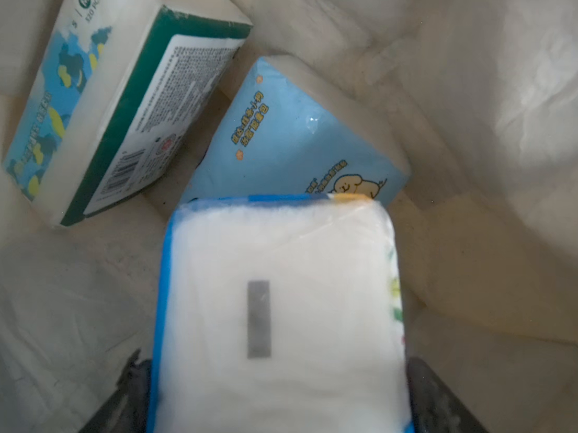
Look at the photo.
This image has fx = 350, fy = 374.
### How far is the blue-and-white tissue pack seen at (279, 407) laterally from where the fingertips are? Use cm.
0.1 cm to the left

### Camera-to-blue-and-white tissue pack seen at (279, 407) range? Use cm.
7.8 cm

